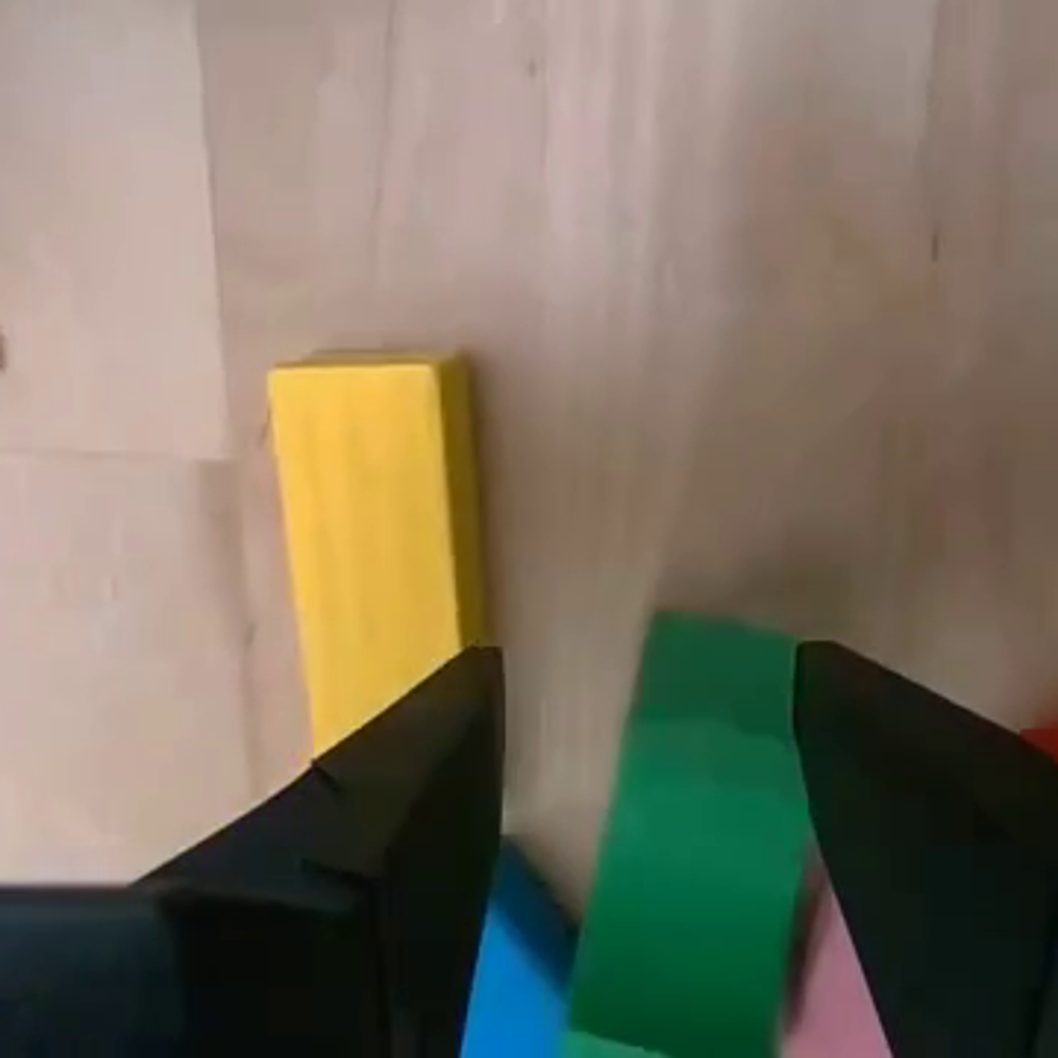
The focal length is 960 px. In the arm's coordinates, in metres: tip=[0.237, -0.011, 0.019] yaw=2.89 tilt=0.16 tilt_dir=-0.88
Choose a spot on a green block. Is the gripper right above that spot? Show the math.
Green block: pixel (695, 794)
Spot straight below the gripper: (651, 646)
Error right in the image ≈ 0.006 m
Error up in the image ≈ -0.015 m
Image right, in the arm's axes = (cos(yaw), sin(yaw)) = (cos(2.89), sin(2.89)) = (-0.969, 0.249)
Image up, in the arm's axes = (-sin(yaw), cos(yaw)) = (-0.249, -0.969)
Move = error right * image right + error up * image up = 0.006 * (-0.969, 0.249) + (-0.015) * (-0.249, -0.969) = (-0.002, 0.016) m
Goal = tip + move = (0.237, -0.011) + (-0.002, 0.016) = (0.235, 0.005) m
Distance to move = sqrt((-0.002)^2 + 0.016^2) = 0.016 m
Lined up (within 0.02 m)? 0.016 < 0.02, so yes
